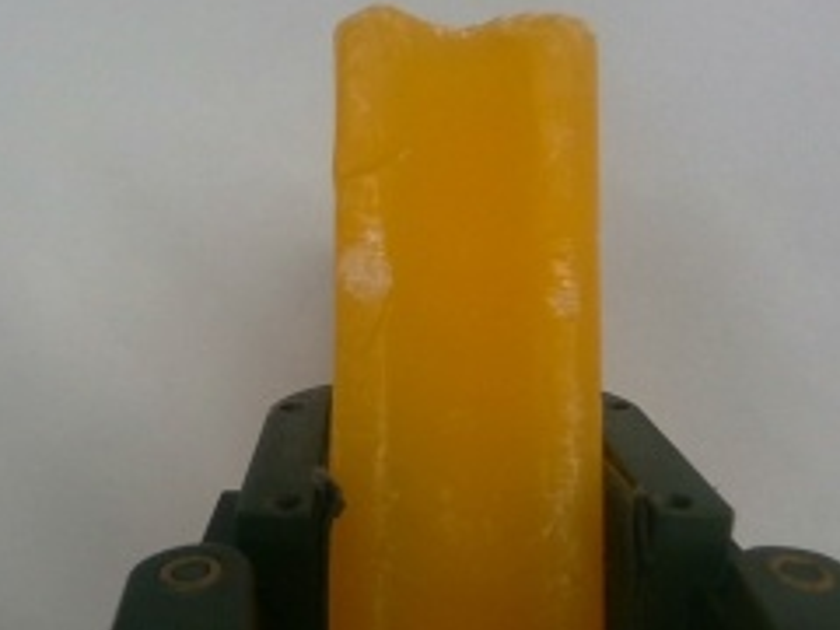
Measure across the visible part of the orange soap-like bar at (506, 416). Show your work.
Actual size ≈ 2.9 cm
Opposite edges: (335, 418), (601, 415)
Size in the image = √((601 - 335)² + (418 - 415)²) = 266 px
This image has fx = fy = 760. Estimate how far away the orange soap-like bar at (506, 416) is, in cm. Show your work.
Distance from the camera = focal length × actual size / size in the image = 760 × 2.9 / 266 = 8.3 cm
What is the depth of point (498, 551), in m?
0.08
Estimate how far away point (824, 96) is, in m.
0.17
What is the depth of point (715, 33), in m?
0.17
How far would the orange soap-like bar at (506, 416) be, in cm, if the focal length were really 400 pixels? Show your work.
Distance from the camera = focal length × actual size / size in the image = 400 × 2.9 / 266 = 4.4 cm
